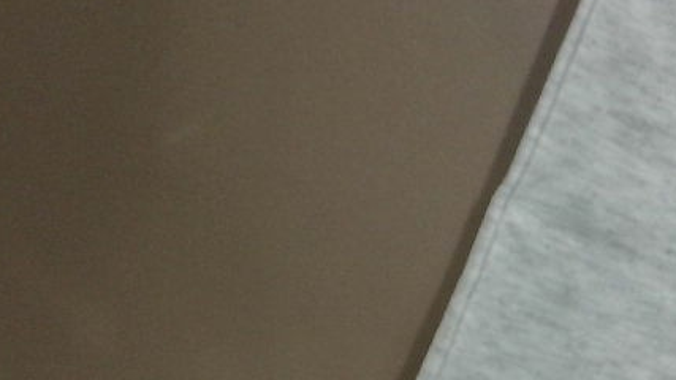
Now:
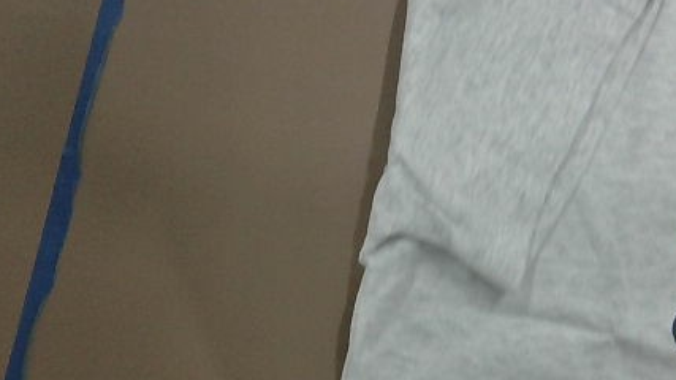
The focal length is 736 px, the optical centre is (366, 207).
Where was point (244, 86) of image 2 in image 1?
out of view
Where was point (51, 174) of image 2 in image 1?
out of view
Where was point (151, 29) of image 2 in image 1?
out of view
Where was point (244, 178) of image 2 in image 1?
out of view
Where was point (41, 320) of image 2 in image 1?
out of view
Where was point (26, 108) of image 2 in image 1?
out of view
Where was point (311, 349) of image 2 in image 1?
out of view
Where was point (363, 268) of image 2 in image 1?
out of view
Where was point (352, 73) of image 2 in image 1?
out of view
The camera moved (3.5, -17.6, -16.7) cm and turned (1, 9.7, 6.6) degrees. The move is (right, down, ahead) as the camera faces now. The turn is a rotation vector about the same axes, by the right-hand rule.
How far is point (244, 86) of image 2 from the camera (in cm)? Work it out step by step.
In image 1: out of view, so can't triangulate
Depth by eye ~ 33.5 cm
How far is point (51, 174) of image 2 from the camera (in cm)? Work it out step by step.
In image 1: out of view, so can't triangulate
Depth by eye ~ 31.7 cm
